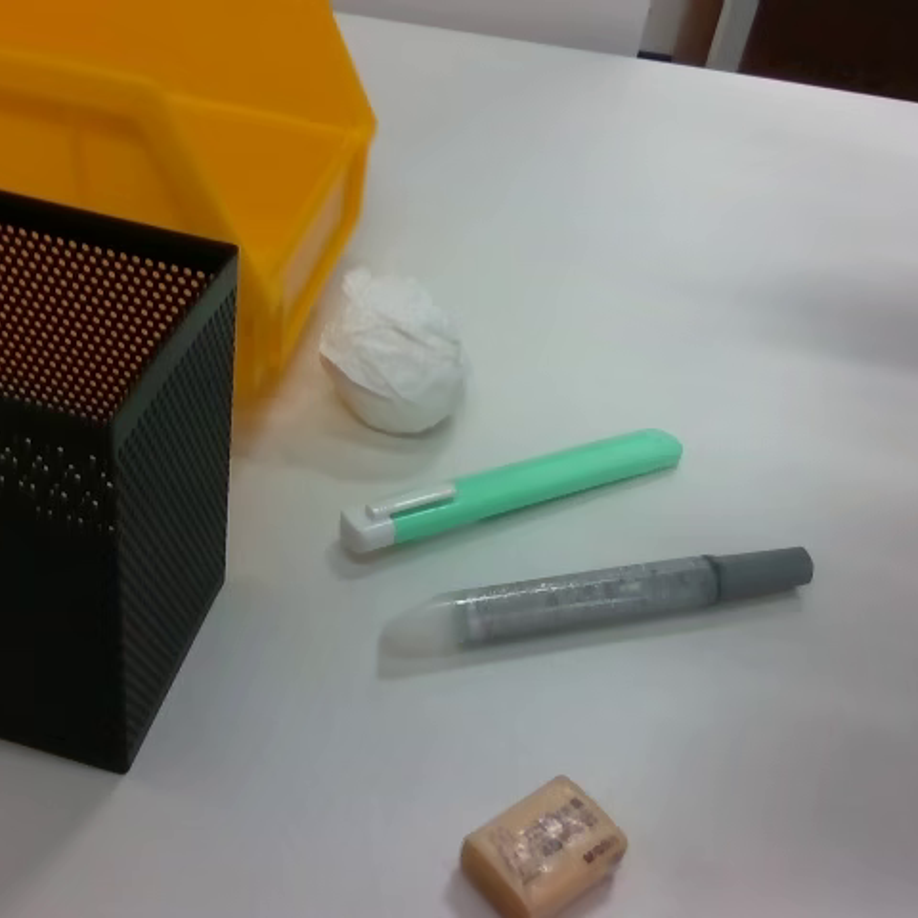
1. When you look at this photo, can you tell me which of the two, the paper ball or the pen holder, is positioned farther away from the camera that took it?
the paper ball
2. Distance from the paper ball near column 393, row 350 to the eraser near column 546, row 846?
166 millimeters
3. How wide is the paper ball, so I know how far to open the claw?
49 millimeters
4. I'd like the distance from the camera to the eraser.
263 millimeters
